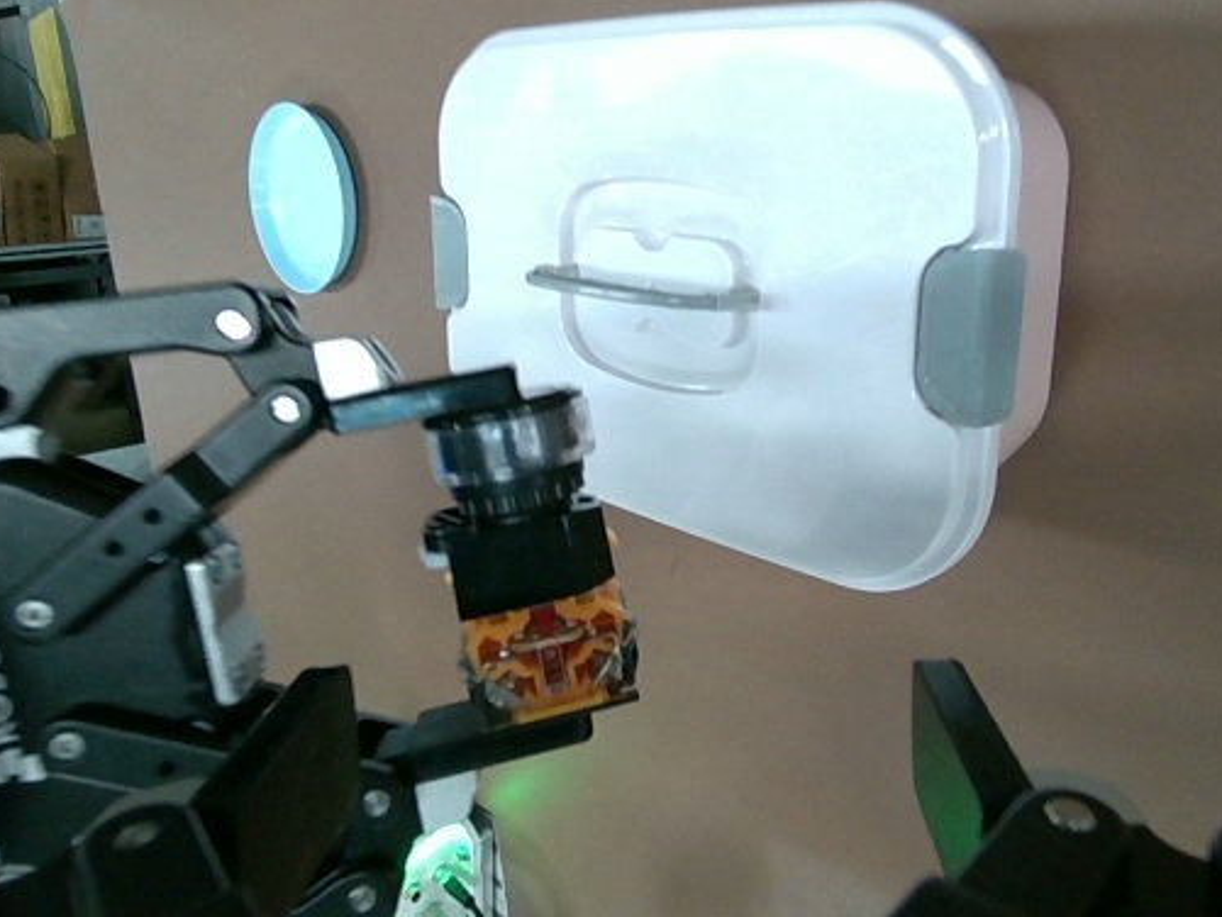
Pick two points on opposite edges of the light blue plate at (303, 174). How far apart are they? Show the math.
Physical size ≈ 18.7 cm
Edges: (303, 108), (303, 293)
Apparent size = 293 − 108 = 185 px
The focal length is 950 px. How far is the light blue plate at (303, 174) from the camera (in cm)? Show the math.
Depth = focal length × physical size ÷ apparent size = 950 × 18.7 ÷ 185 = 96.0 cm
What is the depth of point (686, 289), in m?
0.436
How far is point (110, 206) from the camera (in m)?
1.300
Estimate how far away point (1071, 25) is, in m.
0.447
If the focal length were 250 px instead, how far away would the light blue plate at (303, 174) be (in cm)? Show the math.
Depth = focal length × physical size ÷ apparent size = 250 × 18.7 ÷ 185 = 25.3 cm
